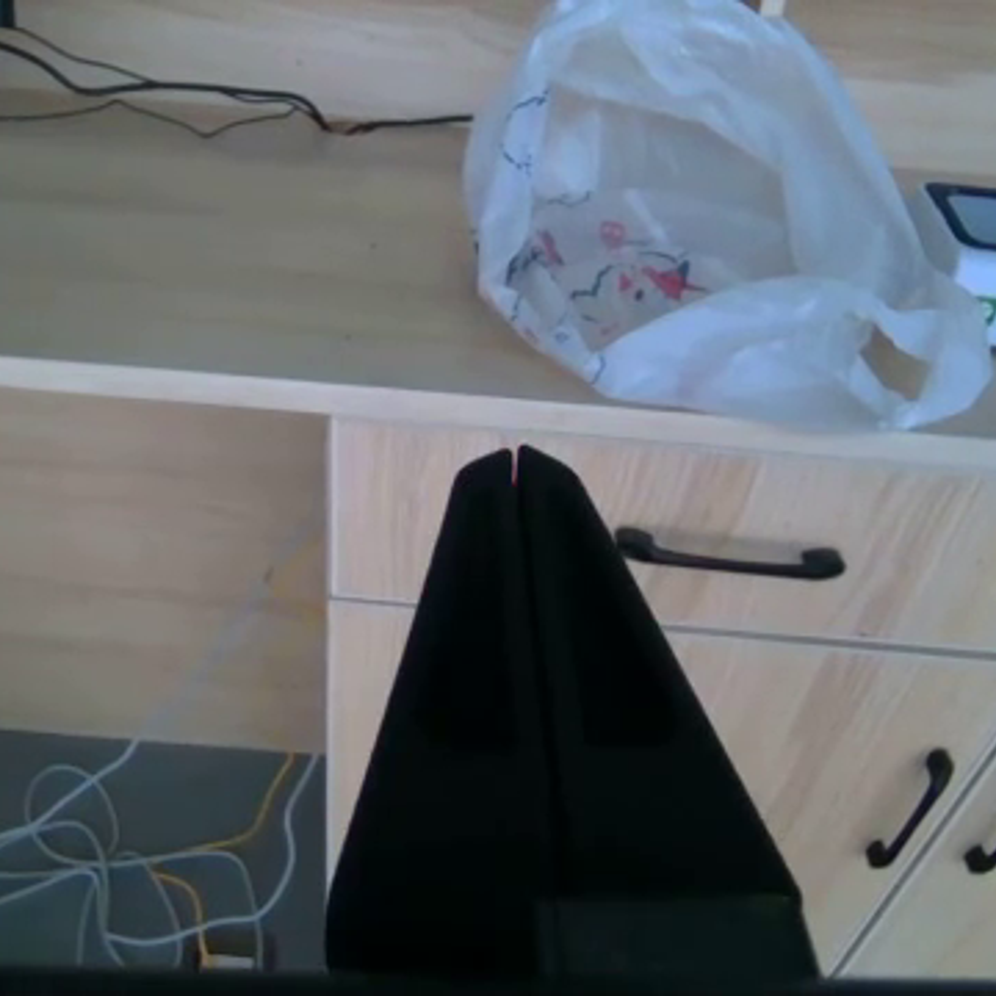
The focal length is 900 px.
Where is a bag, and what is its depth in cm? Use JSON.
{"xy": [701, 253], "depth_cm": 61.2}
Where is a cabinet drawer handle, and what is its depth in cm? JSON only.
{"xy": [883, 853], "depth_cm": 67.2}
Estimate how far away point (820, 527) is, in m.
0.508
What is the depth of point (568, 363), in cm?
45.6
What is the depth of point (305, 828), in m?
1.335
